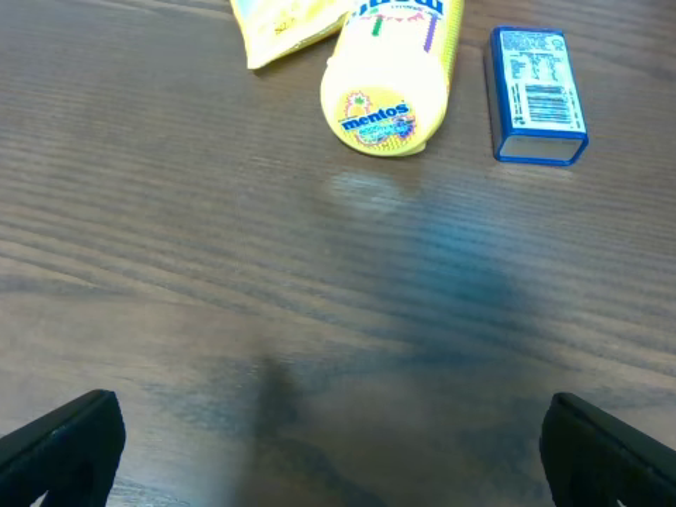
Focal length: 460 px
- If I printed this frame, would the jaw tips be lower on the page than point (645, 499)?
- no
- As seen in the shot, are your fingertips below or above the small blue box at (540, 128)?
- below
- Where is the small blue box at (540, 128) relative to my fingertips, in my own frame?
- right 0.098 meters, up 0.032 meters, forward 0.144 meters
